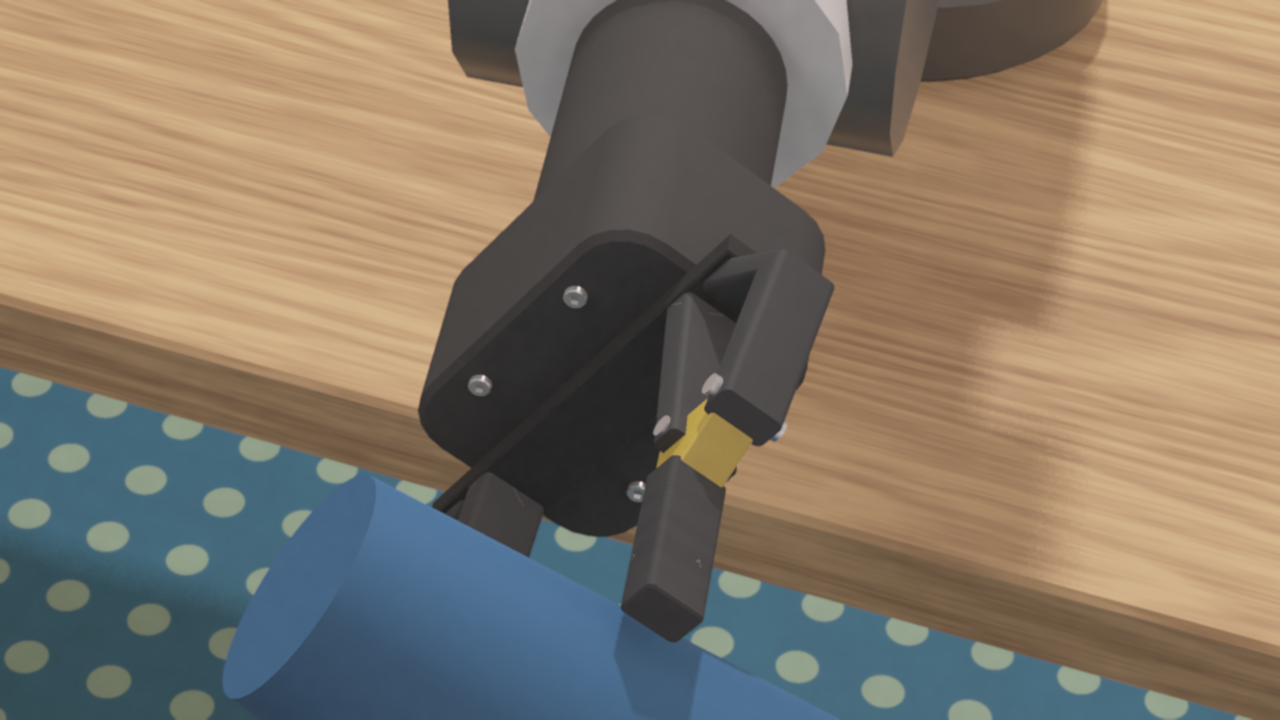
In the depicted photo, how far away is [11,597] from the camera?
2.051 m

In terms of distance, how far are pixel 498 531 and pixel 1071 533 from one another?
0.688ft

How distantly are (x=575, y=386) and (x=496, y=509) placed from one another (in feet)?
0.115

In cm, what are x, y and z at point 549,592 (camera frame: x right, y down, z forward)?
(-1.7, 4.3, 57.4)

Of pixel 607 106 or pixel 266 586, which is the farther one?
pixel 607 106

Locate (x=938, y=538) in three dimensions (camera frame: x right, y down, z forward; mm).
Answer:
(78, 47, 817)

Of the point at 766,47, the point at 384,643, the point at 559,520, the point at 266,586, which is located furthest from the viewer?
the point at 766,47

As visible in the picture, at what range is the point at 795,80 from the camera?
29.51 inches

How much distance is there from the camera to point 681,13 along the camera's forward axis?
72.6 cm

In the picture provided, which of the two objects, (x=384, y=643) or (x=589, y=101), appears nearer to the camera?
(x=384, y=643)

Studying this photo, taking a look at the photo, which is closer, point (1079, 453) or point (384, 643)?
point (384, 643)

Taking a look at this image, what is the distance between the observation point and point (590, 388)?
65.5cm

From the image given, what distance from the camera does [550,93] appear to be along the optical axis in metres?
0.762

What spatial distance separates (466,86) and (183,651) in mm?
1132

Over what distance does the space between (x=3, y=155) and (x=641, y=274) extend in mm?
336

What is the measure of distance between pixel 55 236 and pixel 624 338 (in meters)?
0.294

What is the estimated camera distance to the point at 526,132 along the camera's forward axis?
3.070ft

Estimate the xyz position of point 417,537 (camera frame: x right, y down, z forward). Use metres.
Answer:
(-0.040, 0.032, 0.563)

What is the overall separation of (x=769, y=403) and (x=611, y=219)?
0.067 metres

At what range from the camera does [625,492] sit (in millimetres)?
681

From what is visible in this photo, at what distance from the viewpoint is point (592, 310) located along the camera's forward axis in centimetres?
64.9

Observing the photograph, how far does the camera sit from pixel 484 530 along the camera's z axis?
0.666 m

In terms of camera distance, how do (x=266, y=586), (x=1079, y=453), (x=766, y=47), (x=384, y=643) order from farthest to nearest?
1. (x=1079, y=453)
2. (x=766, y=47)
3. (x=266, y=586)
4. (x=384, y=643)
